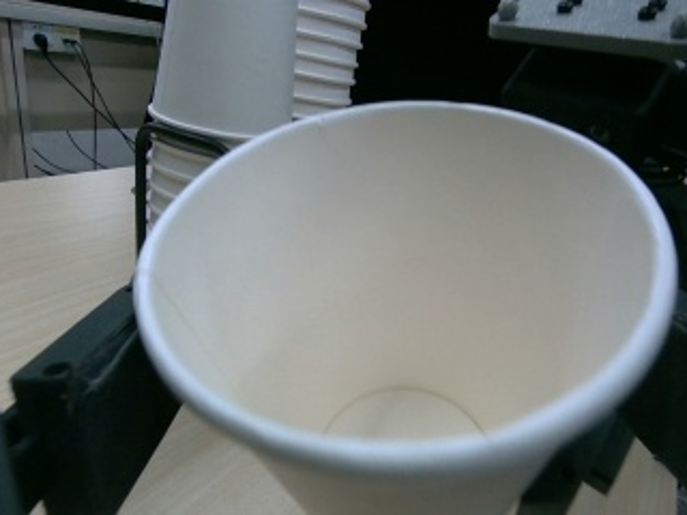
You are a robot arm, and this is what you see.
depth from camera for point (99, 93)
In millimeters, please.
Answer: 1693 millimeters.
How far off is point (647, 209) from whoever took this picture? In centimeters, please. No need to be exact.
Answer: 7 centimeters.
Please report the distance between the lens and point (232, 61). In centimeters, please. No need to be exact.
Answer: 25 centimeters.
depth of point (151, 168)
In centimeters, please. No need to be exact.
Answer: 28 centimeters.
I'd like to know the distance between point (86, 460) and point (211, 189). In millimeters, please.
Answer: 48 millimeters.
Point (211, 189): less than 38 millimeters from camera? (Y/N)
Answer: N.
